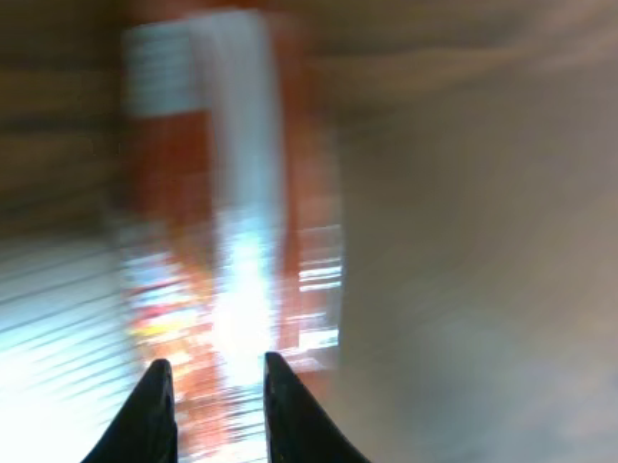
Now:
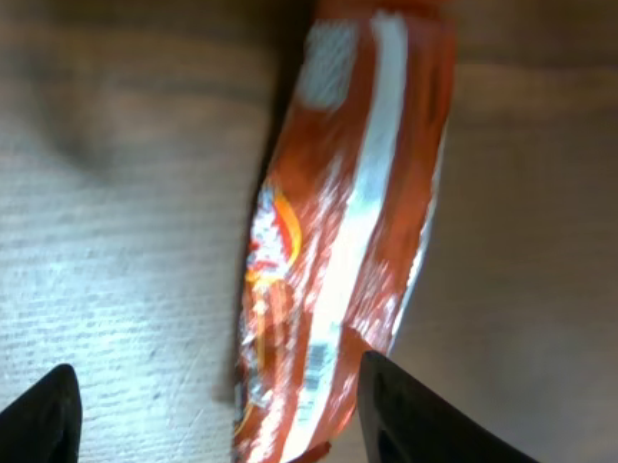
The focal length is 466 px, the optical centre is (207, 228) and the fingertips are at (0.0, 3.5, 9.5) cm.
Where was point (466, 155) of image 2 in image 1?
[349, 147]
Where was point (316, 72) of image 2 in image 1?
[149, 86]
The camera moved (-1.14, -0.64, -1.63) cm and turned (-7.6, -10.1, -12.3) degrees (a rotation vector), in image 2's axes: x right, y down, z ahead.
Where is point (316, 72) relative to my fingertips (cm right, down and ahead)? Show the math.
Match in image 1: (149, 86)
Lens distortion: small
With the camera's turn undone = (149, 86) rotated by (7.6, 10.1, 12.3) degrees = (270, 15)
Disparity in y = 15 - 72 = -57 px
Pixels from centre = 15 - 228 = -213 px
Depth = (focal length · move down - pixels from centre · move ahead) / disparity = (466 · (-0.64) - (-213) · (-1.63)) / (-57) = (-298.24 - 347.19) / (-57) = -645.43 / (-57) = 11.3 cm
Right of the camera = (x - centre x) · depth / focal length = (316 - 207) · 11.3 / 466 = 2.6 cm
Down from the camera = (y - centre y) · depth / focal length = (72 - 228) · 11.3 / 466 = -3.8 cm
From the fingertips = (right, down, depth) - fingertips = (2.6, -3.8, 11.3) - (0.0, 3.5, 9.5) = (2.6, -7.3, 1.8) cm
Between the fingers? no
